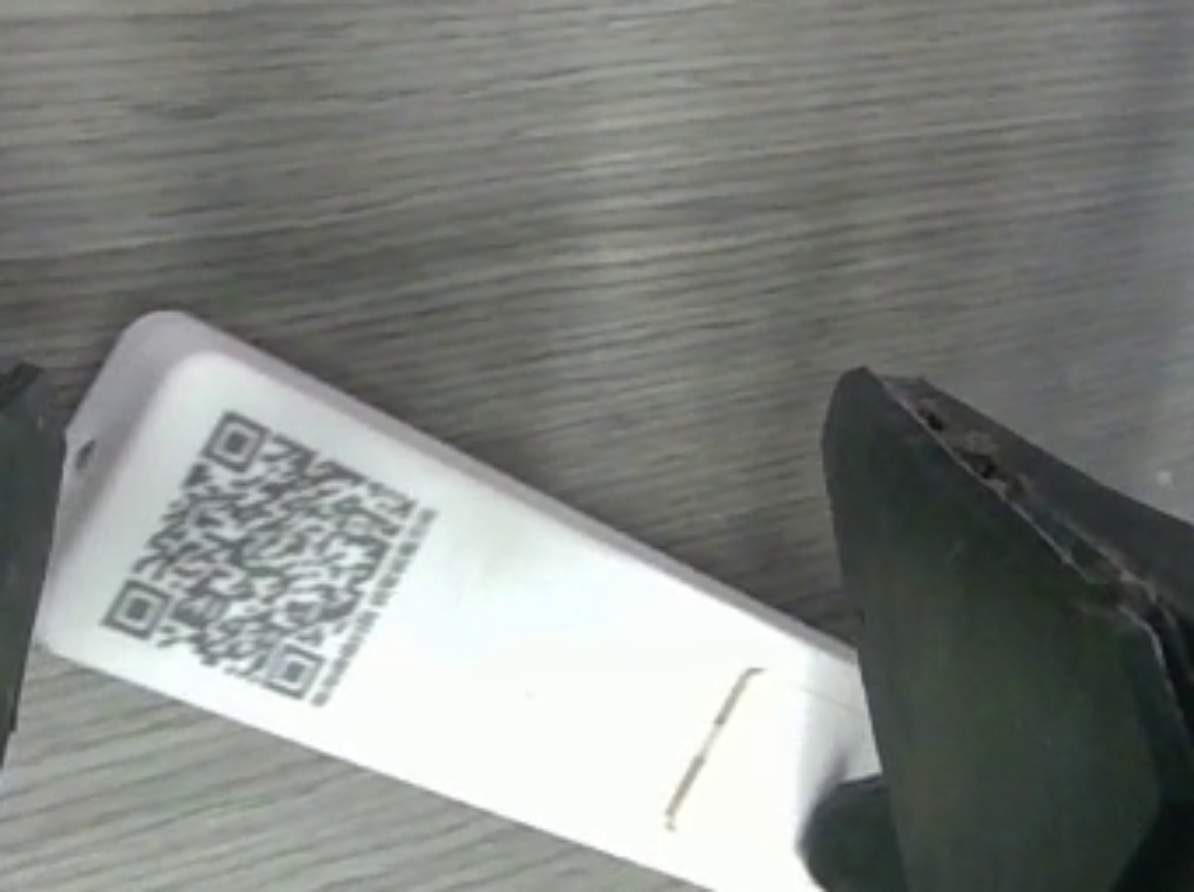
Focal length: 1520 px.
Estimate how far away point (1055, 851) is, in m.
0.095
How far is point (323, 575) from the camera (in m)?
0.163
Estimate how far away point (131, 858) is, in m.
0.183
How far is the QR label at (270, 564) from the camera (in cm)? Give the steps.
Physical span ≈ 2.5 cm
Edge pixels: (213, 668), (328, 460)
Span in pixels = √((328 - 213)² + (668 - 460)²) = 238 px
Depth = focal length × physical span / span in pixels = 1520 × 2.5 / 238 = 16.0 cm
